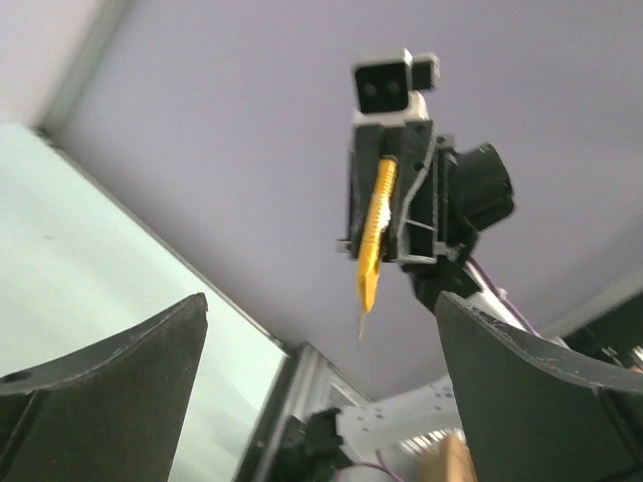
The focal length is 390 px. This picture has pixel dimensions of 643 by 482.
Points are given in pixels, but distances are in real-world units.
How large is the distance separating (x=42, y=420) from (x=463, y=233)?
366mm

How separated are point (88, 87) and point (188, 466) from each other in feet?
2.343

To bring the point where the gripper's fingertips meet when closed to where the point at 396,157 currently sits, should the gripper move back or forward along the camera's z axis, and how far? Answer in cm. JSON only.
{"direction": "forward", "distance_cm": 13.9}

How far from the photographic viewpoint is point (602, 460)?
6.4 centimetres

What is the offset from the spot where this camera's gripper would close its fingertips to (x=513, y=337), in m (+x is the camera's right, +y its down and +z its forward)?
(0.049, 0.006, -0.052)

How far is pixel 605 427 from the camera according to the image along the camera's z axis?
6.0 cm

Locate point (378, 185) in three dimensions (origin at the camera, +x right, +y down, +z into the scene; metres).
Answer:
(0.035, -0.039, 0.261)

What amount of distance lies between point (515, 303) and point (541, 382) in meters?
0.806

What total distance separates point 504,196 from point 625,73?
46.4 centimetres

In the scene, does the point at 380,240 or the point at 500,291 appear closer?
the point at 380,240

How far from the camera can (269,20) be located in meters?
0.674

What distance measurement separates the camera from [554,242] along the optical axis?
74.2cm

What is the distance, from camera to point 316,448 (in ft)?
1.884

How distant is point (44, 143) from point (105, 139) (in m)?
0.108

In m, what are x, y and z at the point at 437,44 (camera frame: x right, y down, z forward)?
(0.187, -0.331, 0.647)

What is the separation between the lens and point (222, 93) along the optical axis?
0.735m

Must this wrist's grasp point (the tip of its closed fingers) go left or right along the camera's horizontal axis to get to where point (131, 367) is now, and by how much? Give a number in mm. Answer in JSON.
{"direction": "left", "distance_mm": 43}

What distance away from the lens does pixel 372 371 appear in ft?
3.054

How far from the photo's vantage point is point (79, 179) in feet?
2.510

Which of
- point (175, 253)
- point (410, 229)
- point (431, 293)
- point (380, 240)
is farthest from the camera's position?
point (175, 253)

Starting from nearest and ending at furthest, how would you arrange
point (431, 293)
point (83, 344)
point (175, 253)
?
point (431, 293) < point (83, 344) < point (175, 253)

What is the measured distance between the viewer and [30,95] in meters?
0.724

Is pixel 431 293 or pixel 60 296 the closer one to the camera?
pixel 431 293

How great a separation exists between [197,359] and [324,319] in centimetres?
77.2

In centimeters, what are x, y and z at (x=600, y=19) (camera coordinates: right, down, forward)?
(42.1, -34.4, 59.6)

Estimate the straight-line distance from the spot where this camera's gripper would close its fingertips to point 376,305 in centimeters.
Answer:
73.0
